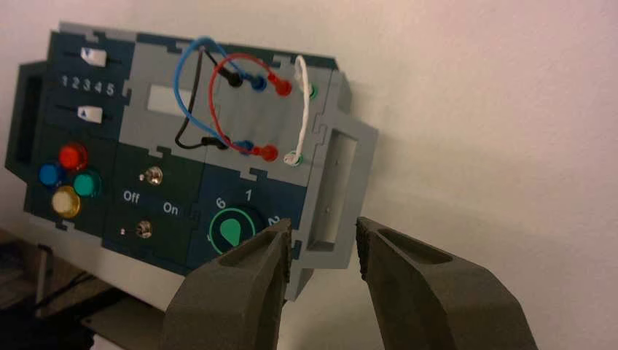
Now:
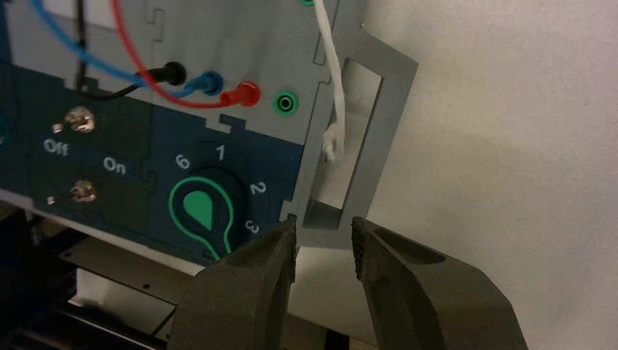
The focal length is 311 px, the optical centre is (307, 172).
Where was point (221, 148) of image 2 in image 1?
[249, 191]
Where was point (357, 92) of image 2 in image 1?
[346, 158]
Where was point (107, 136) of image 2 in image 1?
[169, 187]
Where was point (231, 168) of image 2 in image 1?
[255, 207]
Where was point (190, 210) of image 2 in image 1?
[224, 233]
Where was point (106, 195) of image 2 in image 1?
[159, 232]
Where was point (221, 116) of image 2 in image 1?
[251, 169]
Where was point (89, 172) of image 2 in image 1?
[151, 214]
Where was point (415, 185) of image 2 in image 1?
hidden
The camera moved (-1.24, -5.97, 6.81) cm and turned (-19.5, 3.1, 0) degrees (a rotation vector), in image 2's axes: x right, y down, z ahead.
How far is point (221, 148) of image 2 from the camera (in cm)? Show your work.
Same point in image 1: (249, 191)
Lens distortion: small
Corrected for the turn = (249, 191) rotated by (19.5, -3.1, 0) degrees = (229, 82)
Shift in y = 82 - 148 = -66 px
Pixels from centre = 82 - 172 = -90 px
Depth = (focal length * move down - pixels from centre * move ahead) / shift = (311 * (-5.97) - (-90) * 6.81) / (-66) = (-1856.67 - (-612.9)) / (-66) = -1243.77 / (-66) = 18.8 cm
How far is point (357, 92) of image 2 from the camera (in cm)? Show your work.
Same point in image 1: (346, 158)
Lens distortion: small
Corrected for the turn = (346, 158) rotated by (19.5, -3.1, 0) degrees = (331, 46)
Shift in y = 46 - 92 = -46 px
Pixels from centre = 46 - 172 = -126 px
Depth = (focal length * move down - pixels from centre * move ahead) / shift = (311 * (-5.97) - (-126) * 6.81) / (-46) = (-1856.67 - (-858.06)) / (-46) = -998.61 / (-46) = 21.7 cm
